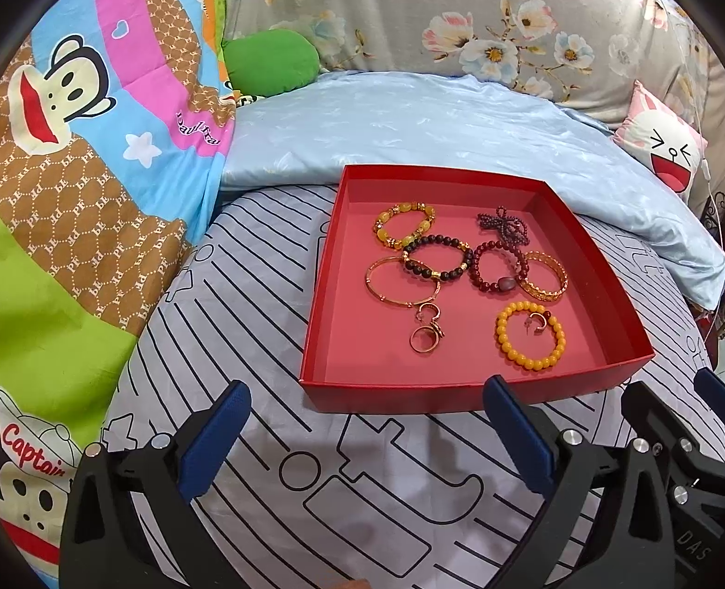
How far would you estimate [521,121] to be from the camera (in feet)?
1.678

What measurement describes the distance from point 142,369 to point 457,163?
15.84 inches

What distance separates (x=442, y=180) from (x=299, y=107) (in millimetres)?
426

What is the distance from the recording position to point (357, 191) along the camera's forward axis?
0.303 meters

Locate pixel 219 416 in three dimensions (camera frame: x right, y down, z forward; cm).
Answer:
(-4.6, 3.9, 7.7)

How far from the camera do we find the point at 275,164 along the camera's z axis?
0.320 meters

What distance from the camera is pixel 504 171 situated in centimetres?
31.2

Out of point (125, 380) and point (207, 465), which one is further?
point (125, 380)

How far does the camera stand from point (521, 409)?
7.6 cm

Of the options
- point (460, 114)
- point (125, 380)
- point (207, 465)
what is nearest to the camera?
point (207, 465)

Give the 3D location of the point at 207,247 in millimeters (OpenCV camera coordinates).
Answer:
(-169, -52, 275)

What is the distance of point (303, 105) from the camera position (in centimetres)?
52.9

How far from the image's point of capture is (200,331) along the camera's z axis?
8.11 inches

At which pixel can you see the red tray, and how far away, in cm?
[475,393], 13.4 cm

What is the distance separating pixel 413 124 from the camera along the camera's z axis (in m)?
0.412

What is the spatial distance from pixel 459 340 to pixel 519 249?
117 millimetres

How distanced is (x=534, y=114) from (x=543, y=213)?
60.1 centimetres

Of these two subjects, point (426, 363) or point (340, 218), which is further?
point (340, 218)
